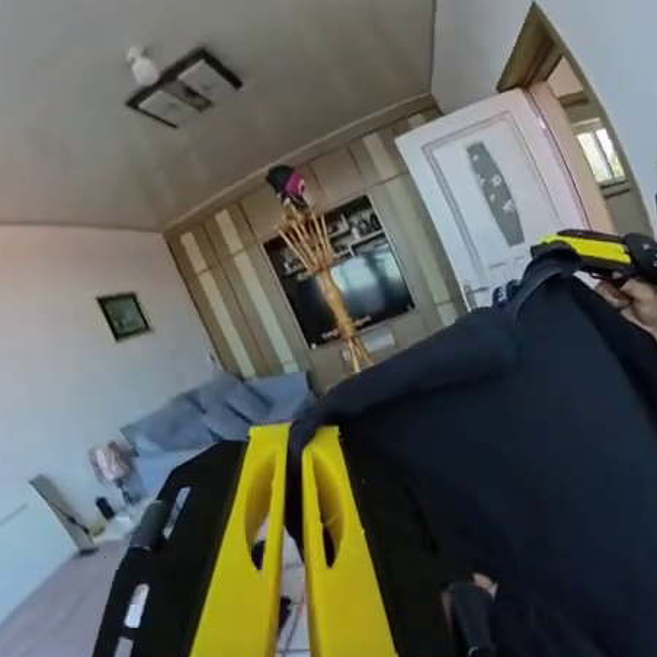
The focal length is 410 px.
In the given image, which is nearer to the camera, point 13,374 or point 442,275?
point 13,374

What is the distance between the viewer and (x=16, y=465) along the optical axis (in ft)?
7.412

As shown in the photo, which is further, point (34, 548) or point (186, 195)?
point (186, 195)

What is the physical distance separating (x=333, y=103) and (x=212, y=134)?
1.305 m

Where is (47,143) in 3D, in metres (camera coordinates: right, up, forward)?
(-1.929, 1.474, 2.430)

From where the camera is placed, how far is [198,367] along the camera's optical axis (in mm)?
4892

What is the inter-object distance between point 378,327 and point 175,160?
10.011 ft

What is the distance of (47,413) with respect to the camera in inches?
106.31

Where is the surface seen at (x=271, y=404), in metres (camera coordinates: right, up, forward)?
(-0.684, -0.897, 4.807)

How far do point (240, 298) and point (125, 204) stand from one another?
190.4 cm

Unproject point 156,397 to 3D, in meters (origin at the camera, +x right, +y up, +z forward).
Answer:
(-1.783, -0.664, 3.957)

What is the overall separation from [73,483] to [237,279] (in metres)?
3.327

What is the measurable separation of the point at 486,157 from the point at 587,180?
2.917ft

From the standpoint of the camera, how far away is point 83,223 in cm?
388.6

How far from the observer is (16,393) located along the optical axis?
99.33 inches

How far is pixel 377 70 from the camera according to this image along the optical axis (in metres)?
3.692

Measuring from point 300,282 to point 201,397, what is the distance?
1.903m

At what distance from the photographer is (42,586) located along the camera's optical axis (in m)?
1.852

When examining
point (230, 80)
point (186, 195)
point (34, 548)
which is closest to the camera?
point (34, 548)

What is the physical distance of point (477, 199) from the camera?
123.85 inches

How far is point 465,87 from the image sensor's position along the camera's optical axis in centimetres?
345.2

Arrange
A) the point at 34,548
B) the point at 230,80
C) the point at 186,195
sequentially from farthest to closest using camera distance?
the point at 186,195 > the point at 230,80 > the point at 34,548

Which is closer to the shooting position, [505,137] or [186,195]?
[505,137]
